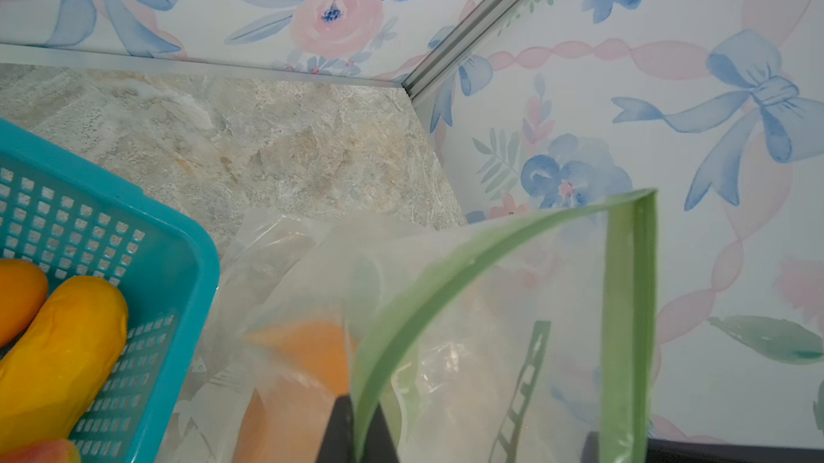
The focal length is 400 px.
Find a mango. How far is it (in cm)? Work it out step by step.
Position in the image: (40, 390)
Edge pixels: (2, 359), (80, 417)
Apparent size = √((80 - 2)² + (417 - 359)²) = 97 px
True size ≈ 5.2 cm
Distance from the camera = focal length · true size / apparent size = 400 · 5.2 / 97 = 21.4 cm
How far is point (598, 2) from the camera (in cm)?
53.0
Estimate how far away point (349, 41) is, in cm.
56.4
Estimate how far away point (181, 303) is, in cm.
24.4
